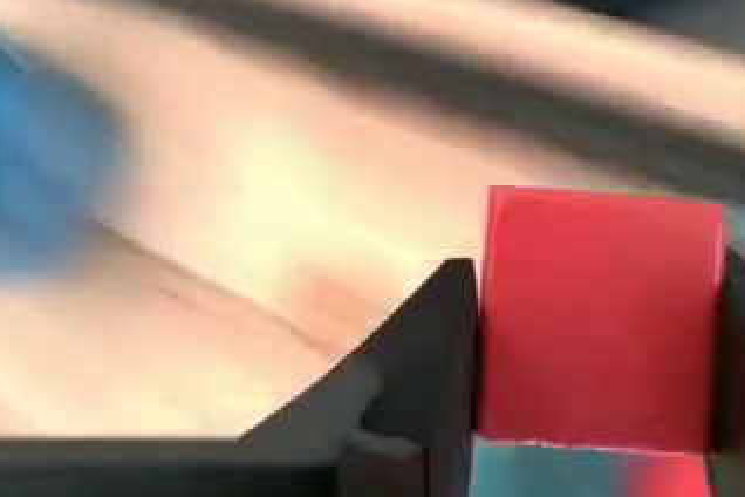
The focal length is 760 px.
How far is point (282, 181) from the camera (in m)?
0.31
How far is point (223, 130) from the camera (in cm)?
32.5
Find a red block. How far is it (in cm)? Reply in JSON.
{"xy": [603, 317], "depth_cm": 9.3}
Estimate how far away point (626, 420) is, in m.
0.09
